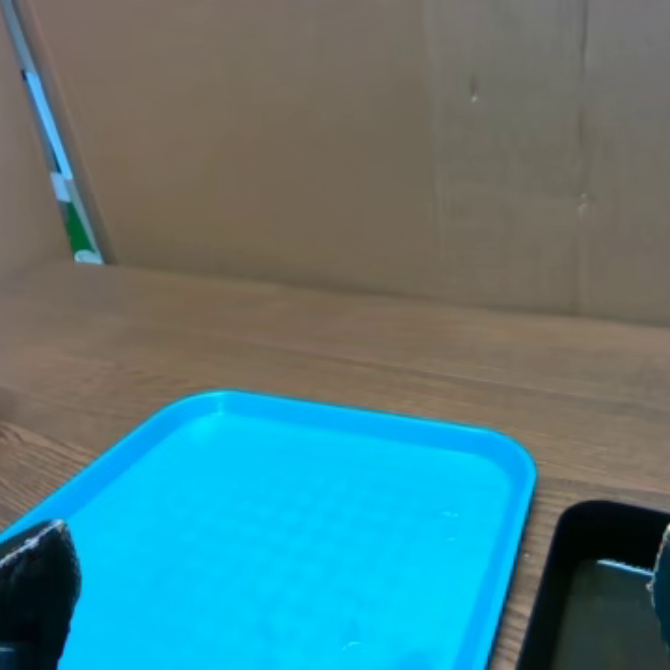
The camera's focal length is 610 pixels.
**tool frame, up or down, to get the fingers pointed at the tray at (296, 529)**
down

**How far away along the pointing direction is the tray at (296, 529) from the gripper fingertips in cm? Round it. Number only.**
21

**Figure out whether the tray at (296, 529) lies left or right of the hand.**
left

